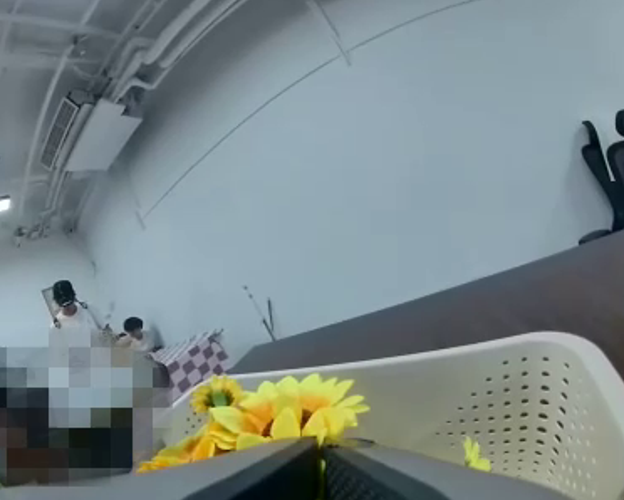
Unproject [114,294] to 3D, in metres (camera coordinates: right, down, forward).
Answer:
(-2.907, 0.518, 3.170)

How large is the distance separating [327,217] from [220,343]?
1.131 metres

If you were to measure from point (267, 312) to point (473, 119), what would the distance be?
2.077 metres

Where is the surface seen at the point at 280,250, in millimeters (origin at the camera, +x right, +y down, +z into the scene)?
(-243, 3, 1997)

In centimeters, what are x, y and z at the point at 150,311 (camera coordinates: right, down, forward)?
(-208.4, 69.9, 286.8)

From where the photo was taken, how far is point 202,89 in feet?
6.583

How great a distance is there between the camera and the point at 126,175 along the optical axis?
2562mm

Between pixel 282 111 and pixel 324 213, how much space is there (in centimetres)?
80.4

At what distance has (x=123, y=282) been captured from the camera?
9.834 ft

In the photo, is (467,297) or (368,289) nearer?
(467,297)

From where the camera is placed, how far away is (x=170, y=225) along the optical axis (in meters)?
2.421

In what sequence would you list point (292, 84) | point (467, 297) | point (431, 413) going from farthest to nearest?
point (292, 84) > point (467, 297) > point (431, 413)

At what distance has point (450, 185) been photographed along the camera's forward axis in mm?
1464

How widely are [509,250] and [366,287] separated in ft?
3.232

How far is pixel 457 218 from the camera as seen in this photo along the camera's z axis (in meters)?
1.478

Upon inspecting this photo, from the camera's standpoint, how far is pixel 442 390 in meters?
0.133

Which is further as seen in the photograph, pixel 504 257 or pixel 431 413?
pixel 504 257

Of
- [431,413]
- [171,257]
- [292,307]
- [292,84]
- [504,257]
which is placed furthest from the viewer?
[171,257]

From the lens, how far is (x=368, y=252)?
173.8cm

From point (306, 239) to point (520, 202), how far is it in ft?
4.742

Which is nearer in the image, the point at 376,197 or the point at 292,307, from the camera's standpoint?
the point at 376,197

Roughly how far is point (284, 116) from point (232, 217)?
88.1cm

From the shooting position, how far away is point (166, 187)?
235.0 cm
